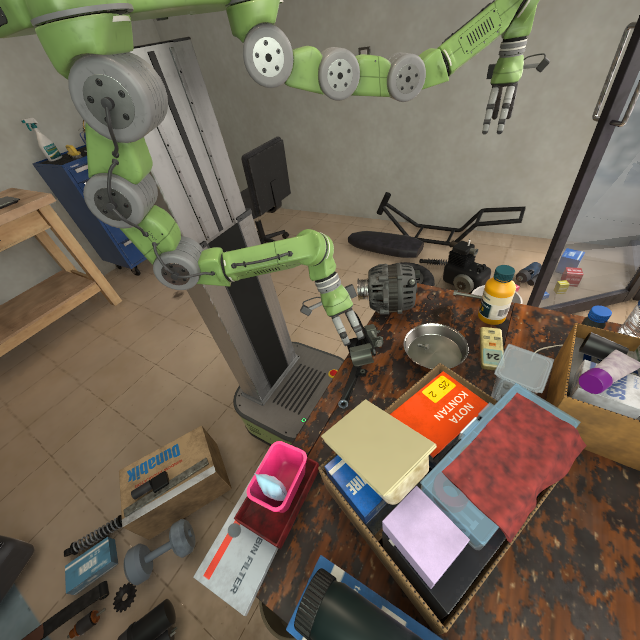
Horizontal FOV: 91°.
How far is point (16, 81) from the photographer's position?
2.169 metres

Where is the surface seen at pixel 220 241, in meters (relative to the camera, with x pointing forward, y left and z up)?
(0.945, 0.298, 0.235)

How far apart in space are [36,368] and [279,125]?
2680 mm

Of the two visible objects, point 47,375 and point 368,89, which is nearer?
point 368,89

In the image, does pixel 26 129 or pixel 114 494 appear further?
pixel 26 129

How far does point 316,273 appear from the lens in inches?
28.79

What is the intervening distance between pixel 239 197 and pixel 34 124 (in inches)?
92.82

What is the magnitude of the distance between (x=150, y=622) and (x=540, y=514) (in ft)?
4.017

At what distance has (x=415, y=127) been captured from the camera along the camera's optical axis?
229.0 cm

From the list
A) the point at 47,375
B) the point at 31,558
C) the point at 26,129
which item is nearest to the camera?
the point at 31,558

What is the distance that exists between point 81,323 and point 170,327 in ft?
2.666

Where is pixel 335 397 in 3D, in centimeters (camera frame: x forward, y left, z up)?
(75.8, -3.7, -18.6)

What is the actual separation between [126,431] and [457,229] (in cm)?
266.2

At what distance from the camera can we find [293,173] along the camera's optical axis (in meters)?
3.080

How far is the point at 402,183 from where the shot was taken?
2.605 m

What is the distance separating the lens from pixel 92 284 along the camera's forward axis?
2383mm

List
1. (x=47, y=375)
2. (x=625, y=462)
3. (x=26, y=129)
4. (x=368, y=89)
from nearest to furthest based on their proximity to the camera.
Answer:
(x=625, y=462), (x=368, y=89), (x=47, y=375), (x=26, y=129)

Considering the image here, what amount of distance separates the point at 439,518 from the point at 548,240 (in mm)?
2563

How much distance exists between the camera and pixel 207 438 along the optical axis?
4.565ft

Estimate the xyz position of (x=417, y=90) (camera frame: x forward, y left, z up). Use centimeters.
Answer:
(79.5, -24.5, 57.8)

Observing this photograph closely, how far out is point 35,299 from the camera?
2.333 m

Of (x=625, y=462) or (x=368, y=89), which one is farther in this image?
(x=368, y=89)

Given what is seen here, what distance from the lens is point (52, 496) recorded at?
58.03 inches
